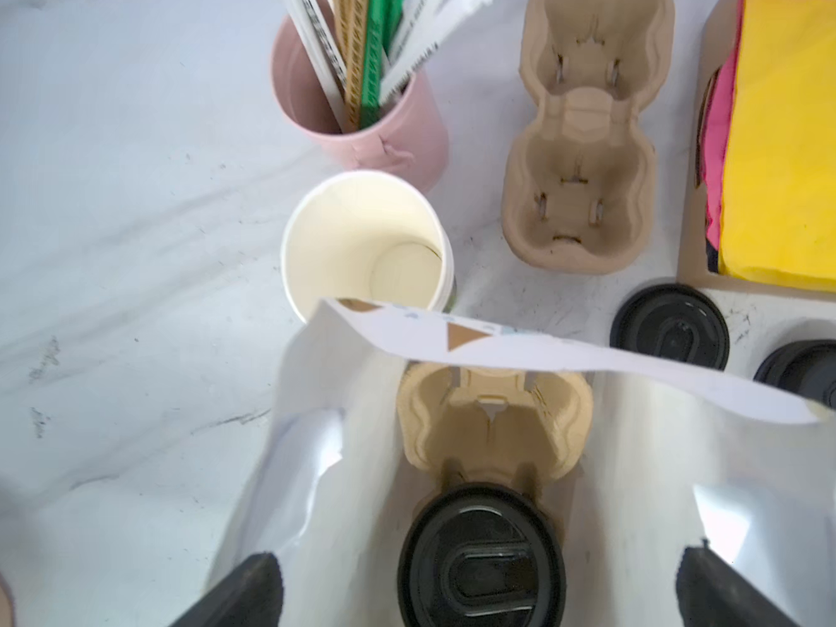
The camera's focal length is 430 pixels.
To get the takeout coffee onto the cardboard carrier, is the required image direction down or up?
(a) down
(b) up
b
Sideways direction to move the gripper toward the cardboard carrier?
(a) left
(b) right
b
